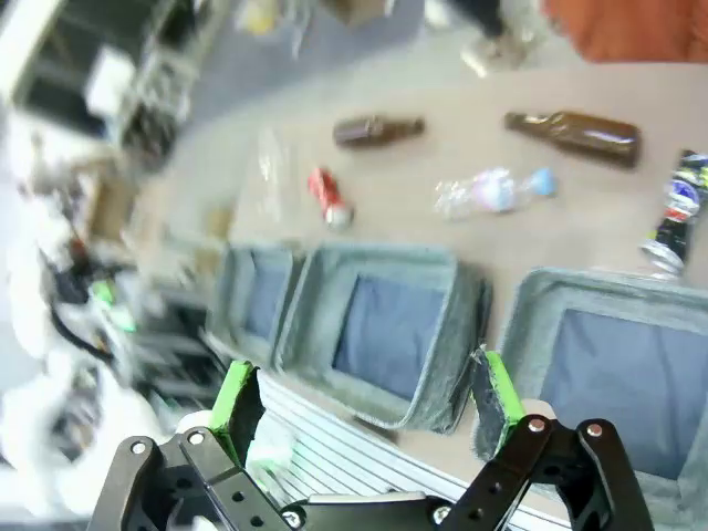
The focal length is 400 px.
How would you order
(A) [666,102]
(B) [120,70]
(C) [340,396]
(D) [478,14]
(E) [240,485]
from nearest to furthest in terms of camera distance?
(E) [240,485] < (A) [666,102] < (C) [340,396] < (D) [478,14] < (B) [120,70]

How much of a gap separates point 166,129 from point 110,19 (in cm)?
204.0

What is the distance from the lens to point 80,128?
3811 millimetres

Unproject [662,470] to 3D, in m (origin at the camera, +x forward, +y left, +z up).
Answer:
(0.302, -0.328, -0.210)

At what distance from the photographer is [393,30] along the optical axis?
2085mm

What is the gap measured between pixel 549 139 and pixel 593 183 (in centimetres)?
9.4

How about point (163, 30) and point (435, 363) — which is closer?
point (435, 363)

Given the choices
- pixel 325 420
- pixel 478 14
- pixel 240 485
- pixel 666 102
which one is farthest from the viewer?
pixel 478 14

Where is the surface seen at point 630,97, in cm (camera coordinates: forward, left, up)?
(41.2, -36.7, 23.4)

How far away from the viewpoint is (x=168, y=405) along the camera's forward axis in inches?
84.71

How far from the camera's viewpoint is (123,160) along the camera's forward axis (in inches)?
137.39

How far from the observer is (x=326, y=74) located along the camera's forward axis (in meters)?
2.421

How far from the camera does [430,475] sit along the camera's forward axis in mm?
656

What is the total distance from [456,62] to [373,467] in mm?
1725

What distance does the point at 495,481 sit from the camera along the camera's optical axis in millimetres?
78

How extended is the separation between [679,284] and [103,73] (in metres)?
4.825

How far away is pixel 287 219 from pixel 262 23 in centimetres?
273.4

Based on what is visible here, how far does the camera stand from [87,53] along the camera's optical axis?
12.015 ft

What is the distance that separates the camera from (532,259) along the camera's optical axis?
48.2 cm

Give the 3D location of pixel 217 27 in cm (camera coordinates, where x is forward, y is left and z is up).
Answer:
(439.7, 180.1, 323.9)

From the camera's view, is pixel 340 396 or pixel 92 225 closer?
pixel 340 396

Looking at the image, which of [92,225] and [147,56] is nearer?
[92,225]

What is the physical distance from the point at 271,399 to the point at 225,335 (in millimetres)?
235
